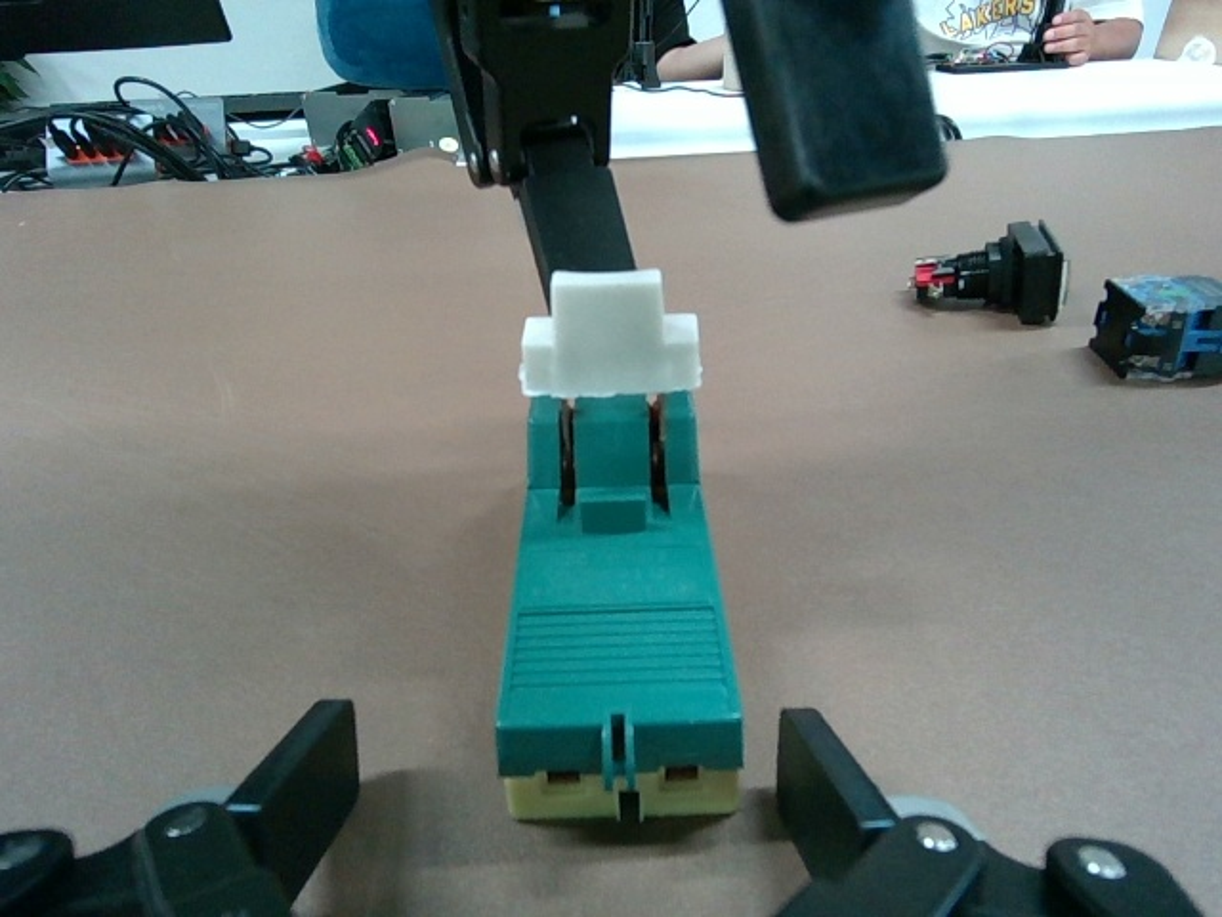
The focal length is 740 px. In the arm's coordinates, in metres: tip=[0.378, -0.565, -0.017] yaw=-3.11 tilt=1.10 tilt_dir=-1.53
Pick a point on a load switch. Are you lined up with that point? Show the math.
Load switch: at (615, 633)
Going straight down, the gripper lands at: (570, 746)
Gap right in the image ~ 0.011 m
Gap up in the image ~ -0.002 m
Image right, in the arm's axes = (cos(yaw), sin(yaw)) = (cos(-3.11), sin(-3.11)) = (-1.000, -0.032)
Image up, in the arm's axes = (-sin(yaw), cos(yaw)) = (0.032, -1.000)
Move = gap right * image right + gap up * image up = 0.011 * (-1.000, -0.032) + (-0.002) * (0.032, -1.000) = (-0.011, 0.002) m
Target = tip + move = (0.378, -0.565) + (-0.011, 0.002) = (0.367, -0.563) m
Length of the move = sqrt((-0.011)**2 + 0.002**2) = 0.011 m
Lined up (within 0.02 m)? 0.011 < 0.02, so yes
